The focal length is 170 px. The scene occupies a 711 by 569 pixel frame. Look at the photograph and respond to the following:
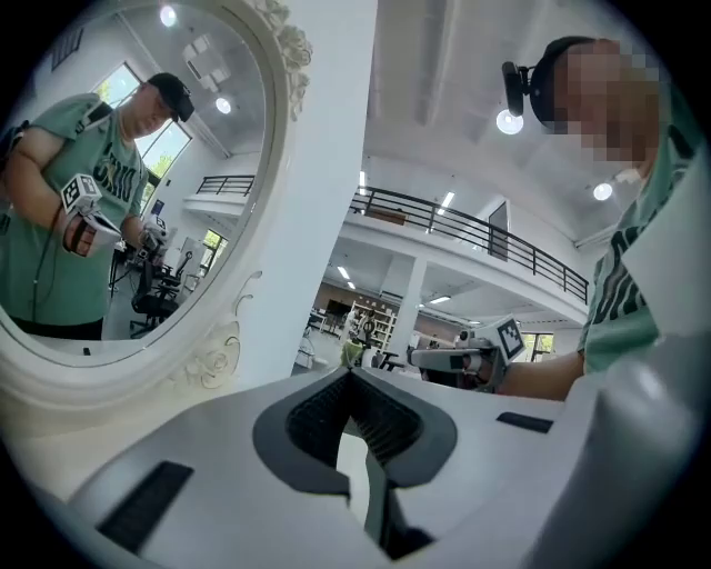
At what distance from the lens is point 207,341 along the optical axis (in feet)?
0.83

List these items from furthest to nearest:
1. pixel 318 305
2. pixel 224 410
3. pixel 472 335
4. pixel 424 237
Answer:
pixel 318 305 → pixel 424 237 → pixel 472 335 → pixel 224 410

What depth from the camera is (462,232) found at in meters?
2.98

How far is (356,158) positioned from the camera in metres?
0.82

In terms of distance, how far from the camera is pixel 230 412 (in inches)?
1.83

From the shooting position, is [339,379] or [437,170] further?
[437,170]

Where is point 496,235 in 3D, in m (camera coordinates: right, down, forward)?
(3.044, -1.062, 2.909)

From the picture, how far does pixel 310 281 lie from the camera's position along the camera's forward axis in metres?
0.77

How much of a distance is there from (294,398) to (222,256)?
1.139 ft

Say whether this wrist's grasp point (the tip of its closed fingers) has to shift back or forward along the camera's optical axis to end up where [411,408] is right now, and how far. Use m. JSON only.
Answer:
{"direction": "back", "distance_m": 0.054}

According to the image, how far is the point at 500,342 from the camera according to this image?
19.0 cm

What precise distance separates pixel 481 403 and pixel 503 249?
13.822 feet

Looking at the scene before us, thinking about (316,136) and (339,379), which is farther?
(316,136)

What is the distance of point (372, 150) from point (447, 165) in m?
1.92

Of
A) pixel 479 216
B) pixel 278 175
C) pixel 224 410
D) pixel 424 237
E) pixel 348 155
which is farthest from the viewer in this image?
pixel 479 216

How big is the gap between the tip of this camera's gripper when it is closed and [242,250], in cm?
32.3

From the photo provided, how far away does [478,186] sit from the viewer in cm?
338.4

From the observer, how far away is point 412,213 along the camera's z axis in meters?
3.06

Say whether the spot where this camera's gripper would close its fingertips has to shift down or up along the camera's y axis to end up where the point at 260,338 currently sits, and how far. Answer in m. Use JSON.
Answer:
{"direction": "down", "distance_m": 0.110}

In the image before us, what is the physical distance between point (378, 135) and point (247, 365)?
4.95 metres

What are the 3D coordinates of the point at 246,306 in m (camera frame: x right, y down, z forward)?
(-0.255, 0.052, 0.352)

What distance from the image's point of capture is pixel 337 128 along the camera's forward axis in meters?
0.45

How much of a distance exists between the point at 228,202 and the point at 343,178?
4.28m

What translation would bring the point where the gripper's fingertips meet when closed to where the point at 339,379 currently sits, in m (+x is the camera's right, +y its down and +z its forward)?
(-0.018, 0.006, -0.014)

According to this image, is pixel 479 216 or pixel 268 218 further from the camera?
pixel 479 216

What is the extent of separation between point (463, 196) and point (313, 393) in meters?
5.36

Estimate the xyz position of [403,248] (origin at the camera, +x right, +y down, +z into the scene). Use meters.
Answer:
(0.830, -0.607, 2.735)
